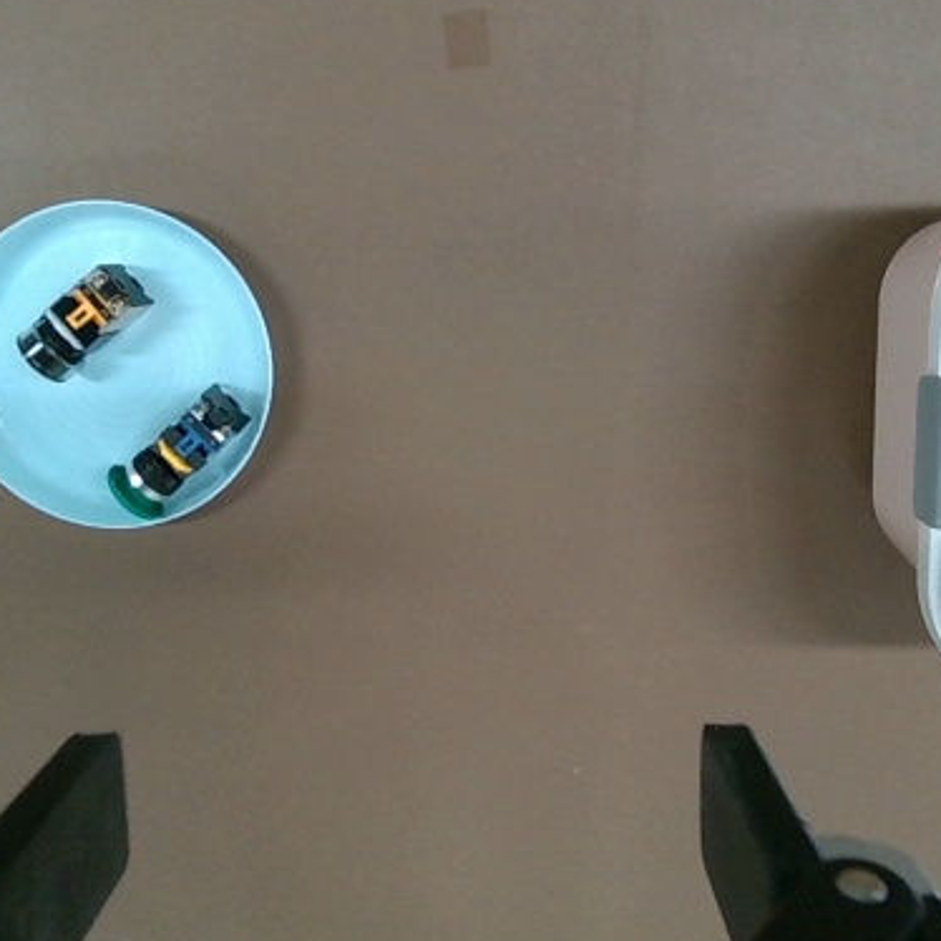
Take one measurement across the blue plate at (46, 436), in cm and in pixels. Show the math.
Actual size ≈ 18.3 cm
Opposite edges: (108, 202), (108, 527)
Size in the image = 527 - 202 = 325 px
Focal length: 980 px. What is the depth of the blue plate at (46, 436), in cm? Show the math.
Depth = focal length · actual size / size in the image = 980 · 18.3 / 325 = 55.2 cm
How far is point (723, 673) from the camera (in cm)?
58.3
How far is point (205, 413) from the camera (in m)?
0.53
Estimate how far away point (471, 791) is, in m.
0.60
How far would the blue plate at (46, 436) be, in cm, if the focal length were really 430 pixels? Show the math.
Depth = focal length · actual size / size in the image = 430 · 18.3 / 325 = 24.2 cm
